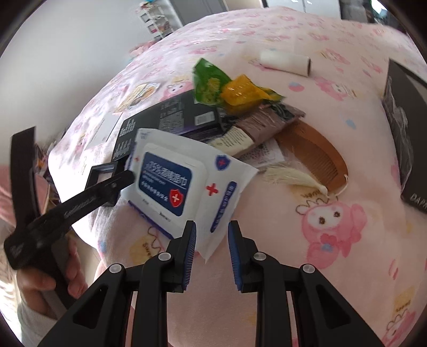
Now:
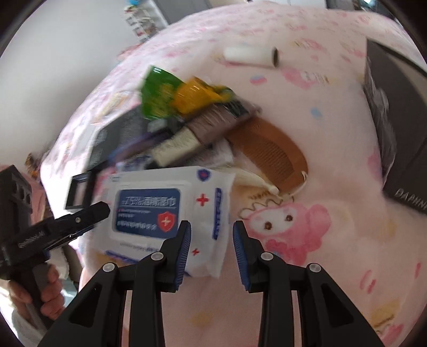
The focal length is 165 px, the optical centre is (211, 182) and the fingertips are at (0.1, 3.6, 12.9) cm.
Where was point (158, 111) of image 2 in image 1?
[207, 101]
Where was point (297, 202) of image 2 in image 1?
[340, 201]
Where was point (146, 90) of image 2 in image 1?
[197, 81]
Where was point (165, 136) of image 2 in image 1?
[213, 132]
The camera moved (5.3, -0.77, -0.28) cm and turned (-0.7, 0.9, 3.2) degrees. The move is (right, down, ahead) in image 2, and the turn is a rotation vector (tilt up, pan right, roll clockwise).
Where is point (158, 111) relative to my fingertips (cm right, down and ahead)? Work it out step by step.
Match in image 1: (207, 101)
Lens distortion: too large to triangulate
Depth by eye ≈ 17.3 cm
Right of the camera ≈ -6.2 cm
Down from the camera ≈ -8.3 cm
Offset = (right, down, depth) - fingertips = (-6.2, -8.3, 17.3) - (0.1, 3.6, 12.9) = (-6.3, -11.9, 4.4) cm
Between the fingers? no
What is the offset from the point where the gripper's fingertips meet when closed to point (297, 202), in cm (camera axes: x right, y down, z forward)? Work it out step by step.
Match in image 1: (340, 201)
Lens distortion: too large to triangulate
Depth by eye ≈ 13.1 cm
Right of the camera ≈ 7.6 cm
Down from the camera ≈ 1.8 cm
Offset = (right, down, depth) - fingertips = (7.6, 1.8, 13.1) - (0.1, 3.6, 12.9) = (7.5, -1.8, 0.2) cm
Between the fingers? no
